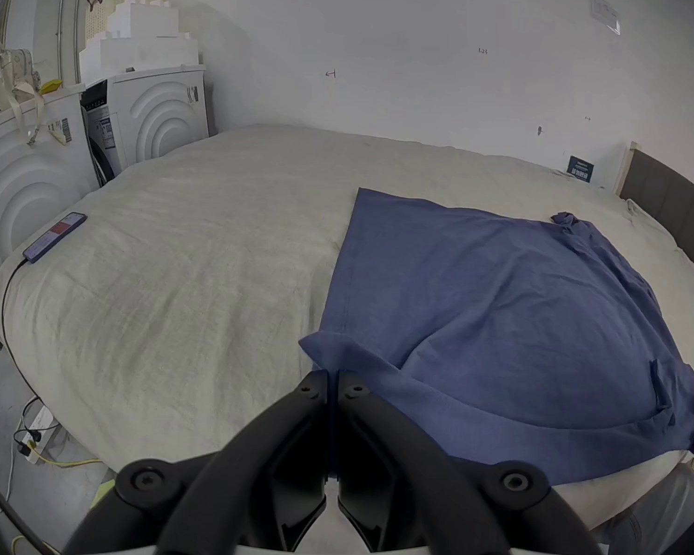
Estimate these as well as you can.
What's the depth of the surface at <472, 299> in this frame, in inches? No need to be exact. Leave out the unit.

11

the surface at <171, 194> further from lens than the surface at <231, 354>
(yes/no)

Yes

ok so the surface at <113, 339> and the surface at <435, 221>, which one is further away from the camera in this shot

surface at <435, 221>

Is the surface at <223, 321> further away from the camera than the surface at <498, 89>? (yes/no)

No

Roughly how far is the surface at <498, 89> from the surface at <113, 339> in the actual scene, in inches? No need to be exact. Leave out the unit.

55

